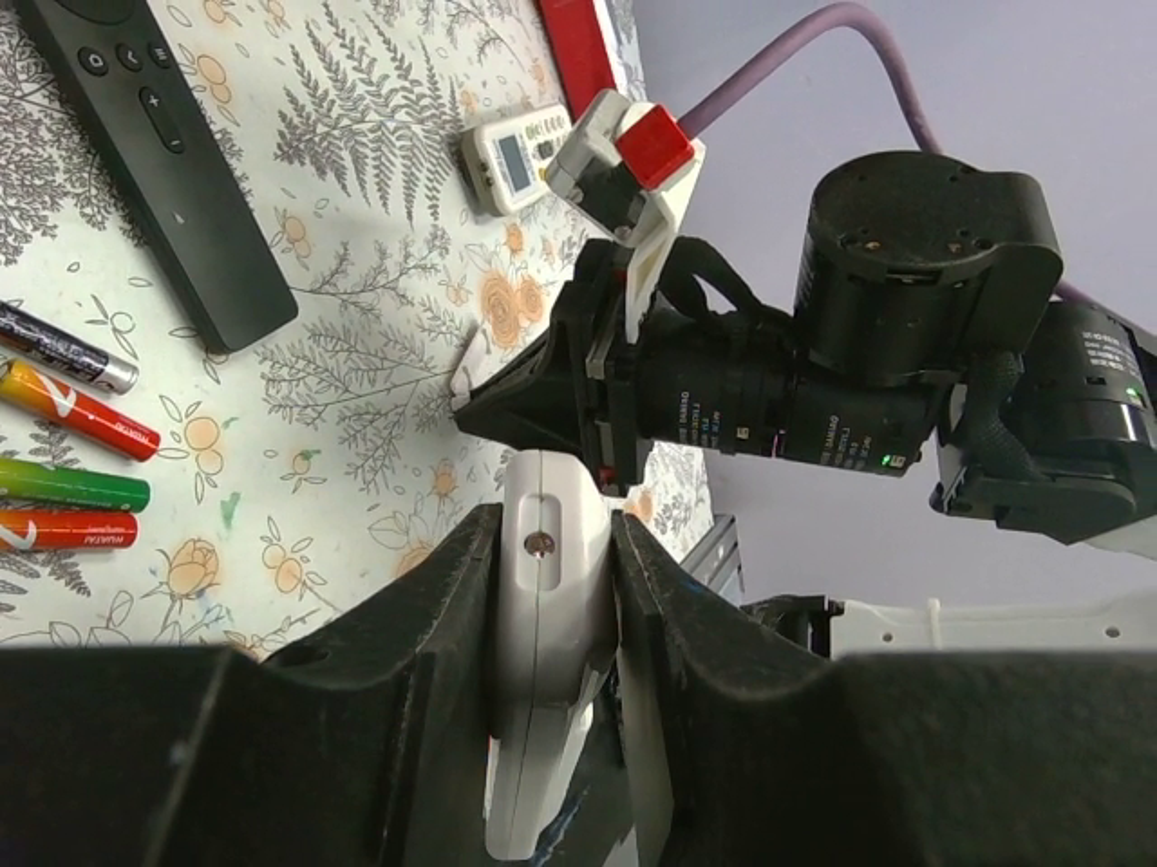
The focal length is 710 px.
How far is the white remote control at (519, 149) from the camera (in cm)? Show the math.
Real size ≈ 4.8 cm
Opposite edges: (511, 118), (534, 202)
Size in the image = √((534 - 511)² + (202 - 118)²) = 87 px
Distance = focal length · real size / size in the image = 710 · 4.8 / 87 = 39.2 cm
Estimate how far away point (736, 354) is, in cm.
27.2
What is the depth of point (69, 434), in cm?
19.6
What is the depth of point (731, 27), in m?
0.721
